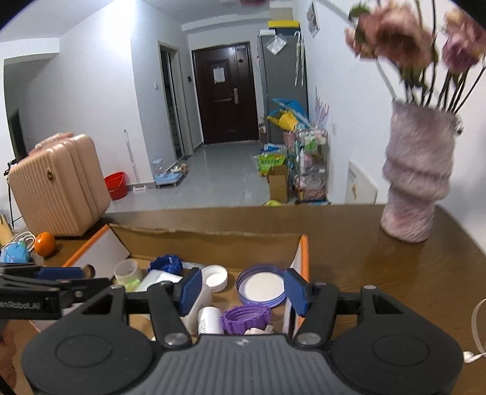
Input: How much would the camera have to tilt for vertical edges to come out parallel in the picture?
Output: 25°
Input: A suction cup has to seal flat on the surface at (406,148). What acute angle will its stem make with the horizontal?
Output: 3°
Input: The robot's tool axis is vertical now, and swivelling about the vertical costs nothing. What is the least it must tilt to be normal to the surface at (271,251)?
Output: 86°
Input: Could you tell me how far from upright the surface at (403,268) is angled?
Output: 90°
